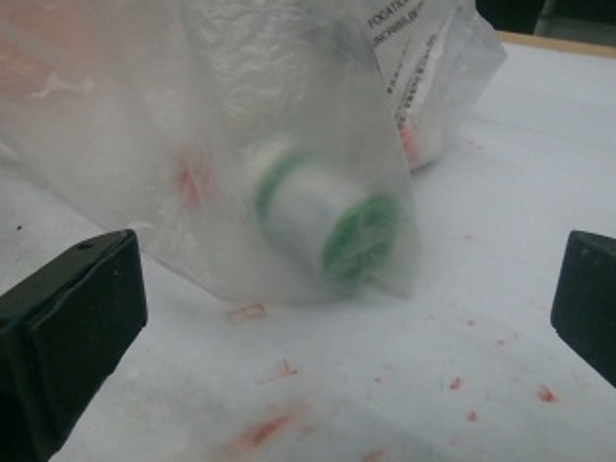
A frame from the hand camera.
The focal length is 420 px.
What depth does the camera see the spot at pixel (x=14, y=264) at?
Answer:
The spot at pixel (x=14, y=264) sits about 17.7cm away.
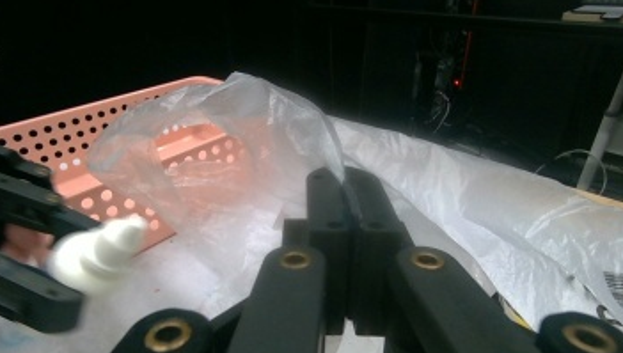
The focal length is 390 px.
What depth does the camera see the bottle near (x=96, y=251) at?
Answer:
The bottle near (x=96, y=251) sits about 14.9cm away.
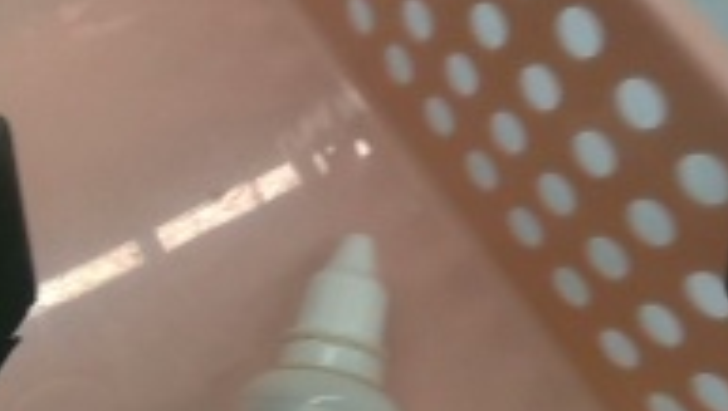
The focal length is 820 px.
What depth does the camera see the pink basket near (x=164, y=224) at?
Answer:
The pink basket near (x=164, y=224) sits about 17.7cm away.
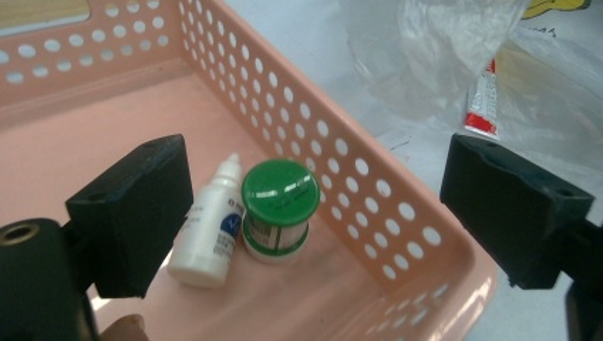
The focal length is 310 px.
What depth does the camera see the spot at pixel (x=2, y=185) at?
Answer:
The spot at pixel (x=2, y=185) sits about 19.1cm away.
